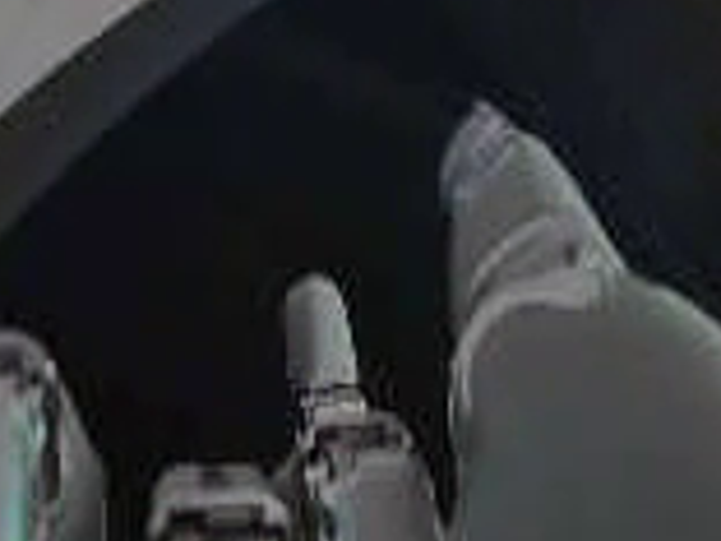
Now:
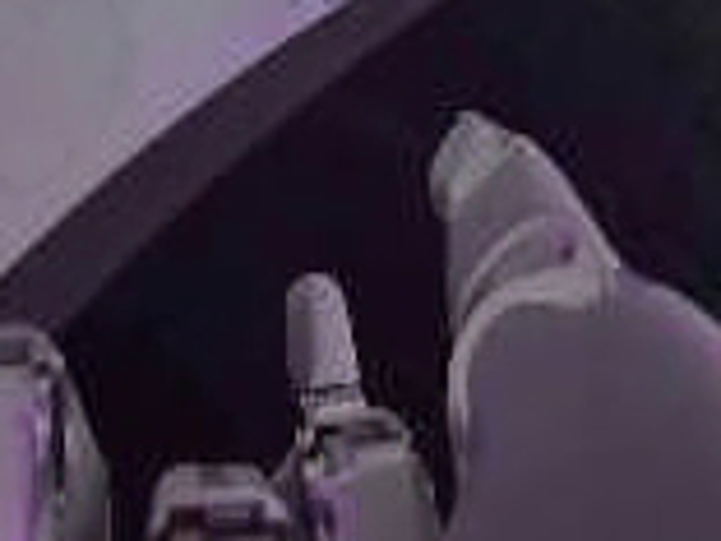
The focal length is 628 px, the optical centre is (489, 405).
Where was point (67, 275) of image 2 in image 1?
out of view
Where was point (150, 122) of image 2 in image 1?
[66, 37]
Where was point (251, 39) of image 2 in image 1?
out of view
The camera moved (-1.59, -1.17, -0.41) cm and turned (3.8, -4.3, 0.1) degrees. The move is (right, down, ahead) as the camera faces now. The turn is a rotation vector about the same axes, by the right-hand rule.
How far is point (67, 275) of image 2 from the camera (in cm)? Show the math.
Match in image 1: out of view, so can't triangulate
Depth ~ 25.3 cm
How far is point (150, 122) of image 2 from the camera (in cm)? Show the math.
Match in image 1: (66, 37)
Lens distortion: too large to triangulate
Depth ~ 23.5 cm
